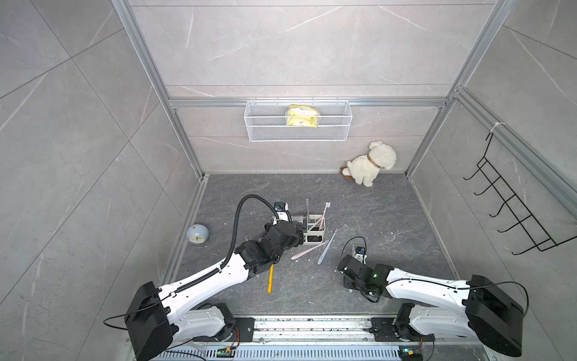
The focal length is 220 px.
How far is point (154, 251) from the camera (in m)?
0.885
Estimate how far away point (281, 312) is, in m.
0.792
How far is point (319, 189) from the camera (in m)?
1.164
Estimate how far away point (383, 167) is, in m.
1.097
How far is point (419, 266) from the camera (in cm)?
90.0
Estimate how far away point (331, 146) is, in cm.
113.5
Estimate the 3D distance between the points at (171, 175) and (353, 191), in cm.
89.0
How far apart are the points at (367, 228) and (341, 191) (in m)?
0.238
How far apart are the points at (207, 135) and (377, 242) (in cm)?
95.5
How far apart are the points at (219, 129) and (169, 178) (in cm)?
32.3
